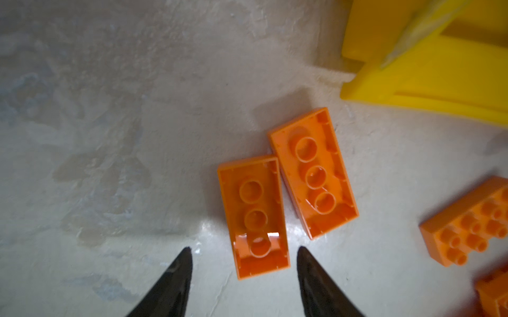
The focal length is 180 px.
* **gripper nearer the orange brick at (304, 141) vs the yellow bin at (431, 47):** The orange brick
